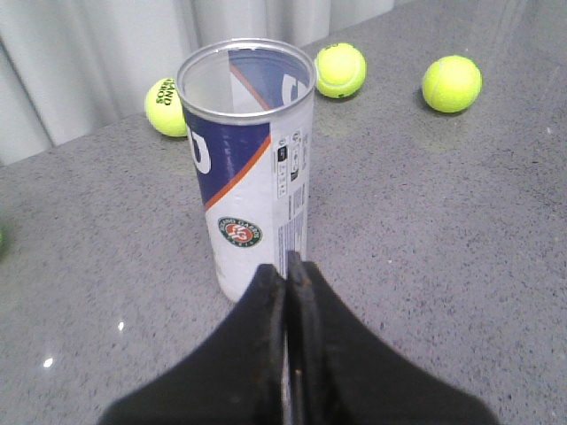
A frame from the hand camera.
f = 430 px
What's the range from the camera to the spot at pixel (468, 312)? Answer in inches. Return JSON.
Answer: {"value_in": 13.9}
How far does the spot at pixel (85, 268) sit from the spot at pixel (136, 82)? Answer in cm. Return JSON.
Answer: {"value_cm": 26.4}
